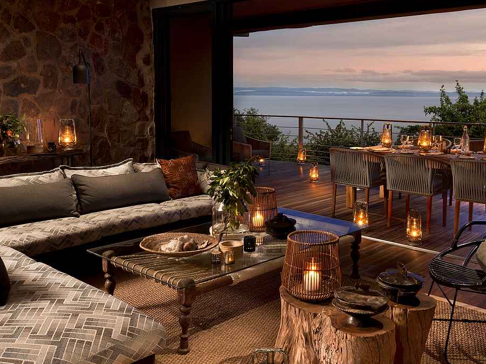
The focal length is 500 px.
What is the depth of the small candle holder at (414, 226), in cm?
496.1
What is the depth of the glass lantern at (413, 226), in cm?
496.1
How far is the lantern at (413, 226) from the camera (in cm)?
496.1
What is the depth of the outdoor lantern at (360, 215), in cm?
549.7
